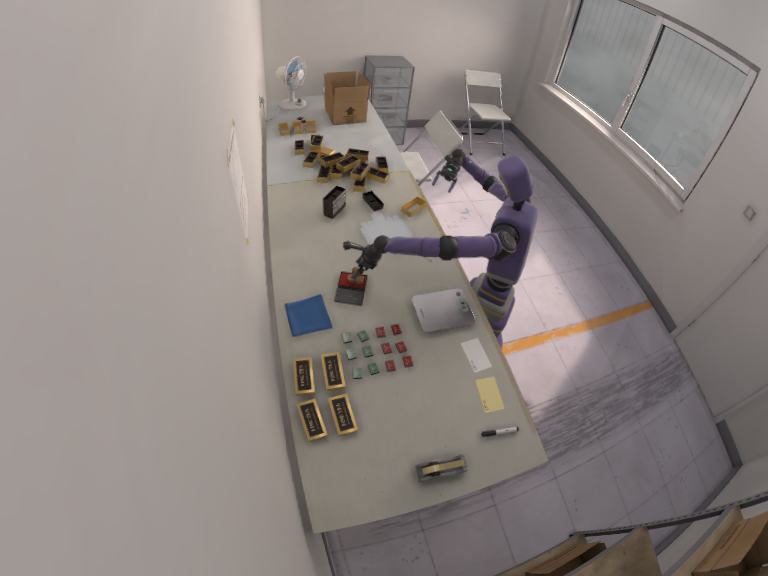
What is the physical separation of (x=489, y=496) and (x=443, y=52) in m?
3.877

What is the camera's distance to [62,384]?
0.130m

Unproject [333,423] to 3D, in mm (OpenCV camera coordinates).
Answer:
(-161, 431, 1068)

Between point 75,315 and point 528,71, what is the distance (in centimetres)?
461.7

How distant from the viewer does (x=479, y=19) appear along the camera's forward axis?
9.379 feet

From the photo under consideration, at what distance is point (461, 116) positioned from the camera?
3.840m

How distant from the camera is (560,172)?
3427 millimetres

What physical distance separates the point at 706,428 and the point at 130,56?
3447mm

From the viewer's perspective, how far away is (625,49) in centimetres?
342.2

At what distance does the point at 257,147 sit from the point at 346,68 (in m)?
2.020

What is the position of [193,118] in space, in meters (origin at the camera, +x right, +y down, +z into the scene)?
(-0.300, -0.267, 0.461)

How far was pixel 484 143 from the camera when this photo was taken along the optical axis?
3.552 metres

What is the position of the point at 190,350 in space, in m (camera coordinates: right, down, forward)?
(-0.224, 0.072, 0.366)

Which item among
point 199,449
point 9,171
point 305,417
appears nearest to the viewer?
point 9,171

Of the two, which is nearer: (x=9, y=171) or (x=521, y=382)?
(x=9, y=171)

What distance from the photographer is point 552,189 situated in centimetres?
335.7

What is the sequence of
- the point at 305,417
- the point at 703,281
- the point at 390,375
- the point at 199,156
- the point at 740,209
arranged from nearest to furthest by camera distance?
the point at 199,156 < the point at 305,417 < the point at 390,375 < the point at 740,209 < the point at 703,281

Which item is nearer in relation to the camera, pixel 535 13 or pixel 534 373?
pixel 534 373

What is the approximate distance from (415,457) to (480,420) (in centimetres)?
25.7

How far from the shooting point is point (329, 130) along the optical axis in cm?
216.6

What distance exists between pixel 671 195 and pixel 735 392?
1656 mm

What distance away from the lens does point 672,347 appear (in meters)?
2.259

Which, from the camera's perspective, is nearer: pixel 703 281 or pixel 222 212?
pixel 222 212
